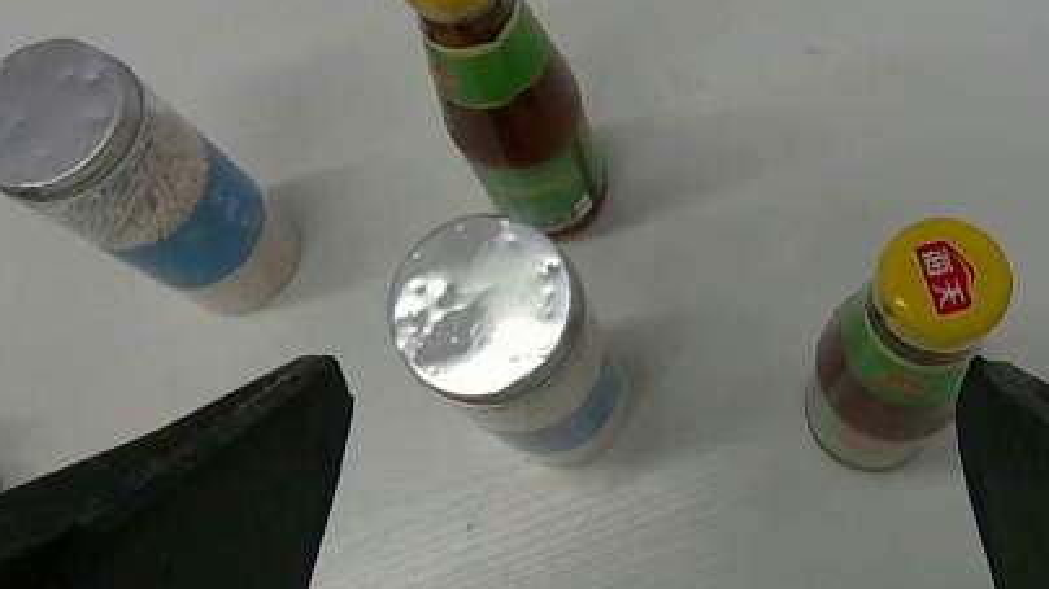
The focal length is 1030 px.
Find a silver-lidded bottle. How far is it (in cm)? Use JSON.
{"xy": [68, 136], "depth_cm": 33.6}
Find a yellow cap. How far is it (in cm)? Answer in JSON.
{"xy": [946, 273], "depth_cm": 25.2}
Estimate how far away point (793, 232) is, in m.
0.456
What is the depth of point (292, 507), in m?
0.129
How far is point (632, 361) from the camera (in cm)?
44.3
